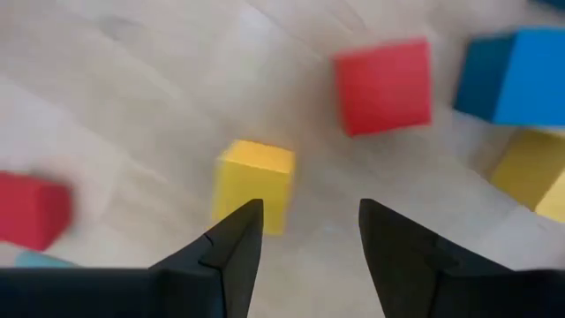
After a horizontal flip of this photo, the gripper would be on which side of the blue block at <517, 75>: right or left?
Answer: right
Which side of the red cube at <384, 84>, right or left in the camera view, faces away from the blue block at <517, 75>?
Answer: left
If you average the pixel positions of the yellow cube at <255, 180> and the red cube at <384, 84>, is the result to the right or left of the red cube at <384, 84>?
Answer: left
